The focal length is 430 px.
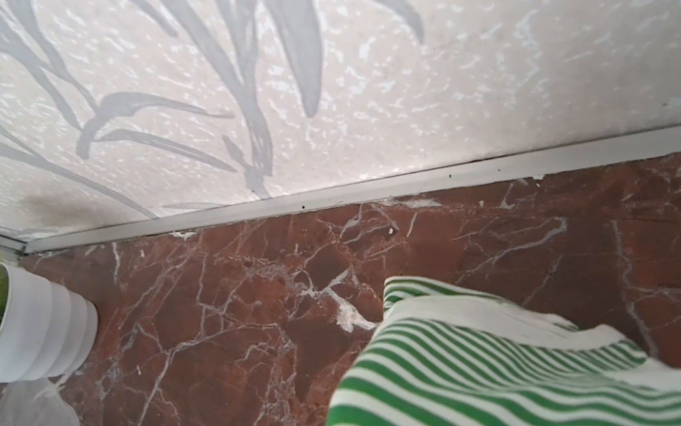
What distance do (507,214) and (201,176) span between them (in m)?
0.321

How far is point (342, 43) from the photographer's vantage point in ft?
0.933

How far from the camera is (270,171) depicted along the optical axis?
448 mm

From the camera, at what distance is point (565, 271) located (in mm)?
300

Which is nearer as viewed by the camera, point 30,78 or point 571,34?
point 571,34

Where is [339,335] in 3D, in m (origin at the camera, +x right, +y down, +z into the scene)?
(-0.001, 0.100, 0.373)

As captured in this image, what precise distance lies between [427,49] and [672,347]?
0.743 feet

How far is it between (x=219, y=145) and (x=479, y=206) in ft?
0.805

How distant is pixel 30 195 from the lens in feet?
1.908

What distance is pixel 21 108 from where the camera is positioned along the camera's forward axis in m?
0.392

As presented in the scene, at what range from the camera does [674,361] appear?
0.254 metres

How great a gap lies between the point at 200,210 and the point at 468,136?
0.358 m

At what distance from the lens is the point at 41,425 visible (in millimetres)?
548

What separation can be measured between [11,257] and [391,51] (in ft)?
2.647

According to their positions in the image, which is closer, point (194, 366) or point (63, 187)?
point (194, 366)

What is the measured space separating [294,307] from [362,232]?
0.093m

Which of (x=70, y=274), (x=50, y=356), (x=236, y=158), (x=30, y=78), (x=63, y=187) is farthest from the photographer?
(x=70, y=274)

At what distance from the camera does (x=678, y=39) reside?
254 millimetres

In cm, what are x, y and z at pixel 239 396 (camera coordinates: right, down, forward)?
(-9.7, 16.4, 40.7)

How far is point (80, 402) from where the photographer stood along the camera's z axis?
526 millimetres

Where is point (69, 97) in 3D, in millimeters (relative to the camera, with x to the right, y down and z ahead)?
(-232, -91, 369)

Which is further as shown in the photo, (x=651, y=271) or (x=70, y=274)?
(x=70, y=274)

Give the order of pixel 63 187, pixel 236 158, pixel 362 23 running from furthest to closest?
pixel 63 187
pixel 236 158
pixel 362 23
